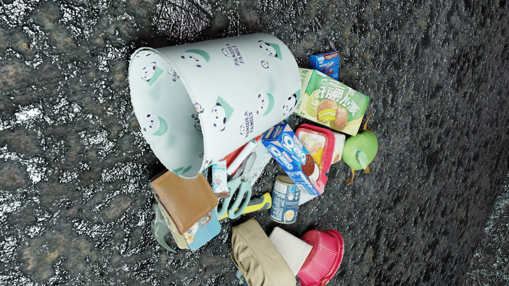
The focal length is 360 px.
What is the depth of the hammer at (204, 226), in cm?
86.6
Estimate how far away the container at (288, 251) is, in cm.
98.5
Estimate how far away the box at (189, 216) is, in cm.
74.8
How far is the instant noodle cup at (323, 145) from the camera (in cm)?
97.9
